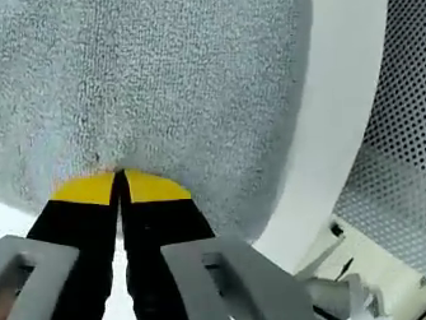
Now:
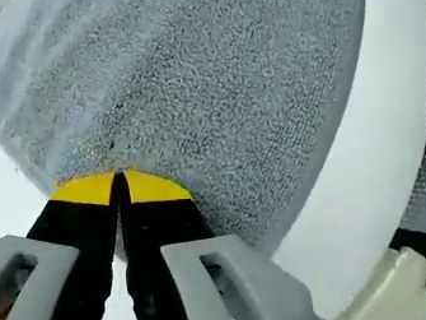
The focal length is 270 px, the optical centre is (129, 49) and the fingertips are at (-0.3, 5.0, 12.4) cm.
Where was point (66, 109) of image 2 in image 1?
[26, 135]
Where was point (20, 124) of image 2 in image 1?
out of view
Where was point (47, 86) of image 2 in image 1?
out of view
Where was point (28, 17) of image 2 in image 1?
out of view
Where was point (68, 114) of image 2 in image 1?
[31, 140]
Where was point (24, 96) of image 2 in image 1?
out of view
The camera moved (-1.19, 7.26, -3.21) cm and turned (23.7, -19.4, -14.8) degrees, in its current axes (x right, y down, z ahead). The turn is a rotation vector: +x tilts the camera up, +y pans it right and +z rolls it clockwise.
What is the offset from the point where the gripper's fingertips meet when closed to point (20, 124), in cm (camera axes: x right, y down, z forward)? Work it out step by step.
Match in image 1: out of view, so can't triangulate
Depth by eye ~ 17.1 cm
Right of the camera ~ -7.5 cm
Down from the camera ~ 5.1 cm
Offset = (right, down, depth) - fingertips = (-7.5, 5.1, 17.1) - (-0.3, 5.0, 12.4) = (-7.2, 0.1, 4.7) cm
If I closed now, would that point be between the fingertips? no
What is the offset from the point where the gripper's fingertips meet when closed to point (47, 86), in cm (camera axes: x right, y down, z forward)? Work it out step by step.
Match in image 1: out of view, so can't triangulate
Depth by eye ~ 17.5 cm
Right of the camera ~ -5.5 cm
Down from the camera ~ 2.4 cm
Offset = (right, down, depth) - fingertips = (-5.5, 2.4, 17.5) - (-0.3, 5.0, 12.4) = (-5.2, -2.6, 5.1) cm
If I closed now, would that point be between the fingertips? no
